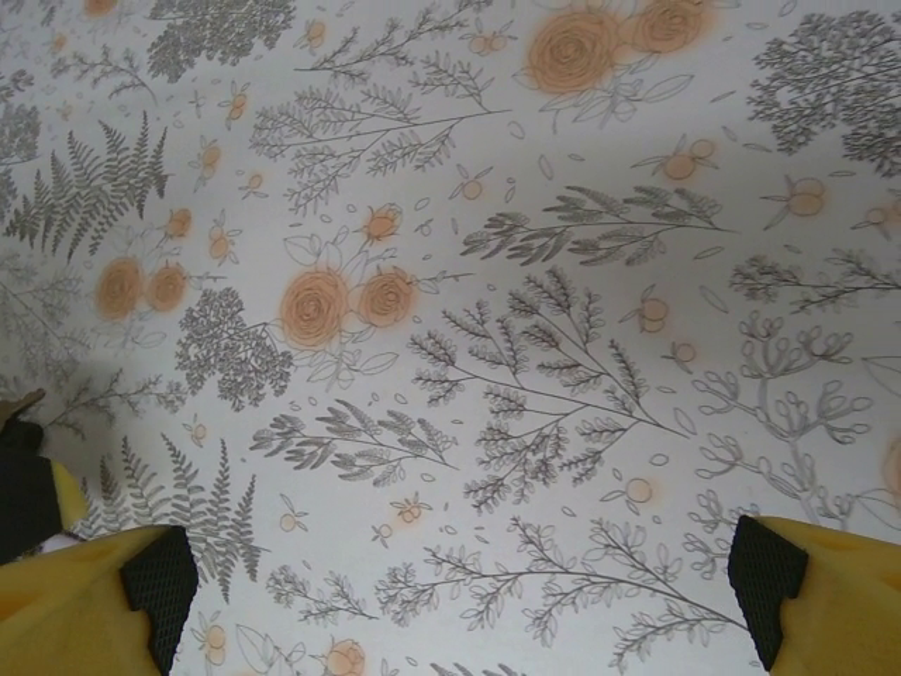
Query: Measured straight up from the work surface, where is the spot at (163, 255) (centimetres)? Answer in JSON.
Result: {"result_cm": 0.0}
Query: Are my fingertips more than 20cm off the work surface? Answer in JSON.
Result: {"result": false}
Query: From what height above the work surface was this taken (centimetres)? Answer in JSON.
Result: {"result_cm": 22.4}
